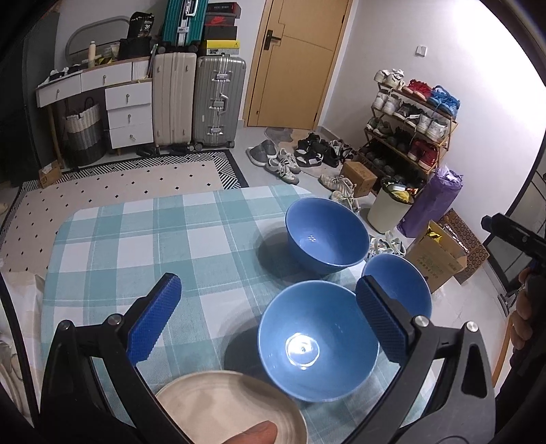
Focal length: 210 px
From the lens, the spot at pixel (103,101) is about 1.0 metres away.
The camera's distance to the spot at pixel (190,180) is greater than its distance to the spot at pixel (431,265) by 0.4 metres.
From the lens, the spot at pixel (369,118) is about 1.7 metres away.
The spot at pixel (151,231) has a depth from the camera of 0.4 metres.
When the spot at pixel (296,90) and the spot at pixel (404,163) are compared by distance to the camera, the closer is the spot at pixel (404,163).
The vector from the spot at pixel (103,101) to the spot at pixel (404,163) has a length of 2.3 metres.
